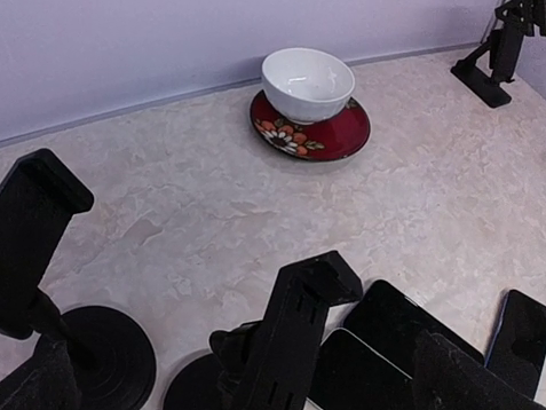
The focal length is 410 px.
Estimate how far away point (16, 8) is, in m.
0.402
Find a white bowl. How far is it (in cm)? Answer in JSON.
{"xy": [308, 84], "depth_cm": 53.5}
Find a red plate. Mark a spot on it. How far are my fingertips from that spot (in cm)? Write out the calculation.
Where the fingertips would meet: at (244, 365), depth ~ 9.4 cm
Red plate: at (333, 139), depth ~ 50.8 cm
Ahead = object depth - fingertip depth = 50.8 - 9.4 = 41.4 cm
Right of the fingertips ~ 11.9 cm
Down from the fingertips ~ -8.4 cm
Total distance = sqrt(ahead**2 + right**2 + down**2) = sqrt(41.4**2 + 11.9**2 + (-8.4)**2) = 43.9 cm
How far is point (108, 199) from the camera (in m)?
0.437
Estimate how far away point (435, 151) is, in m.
0.514
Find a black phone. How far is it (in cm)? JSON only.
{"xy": [519, 347], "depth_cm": 31.6}
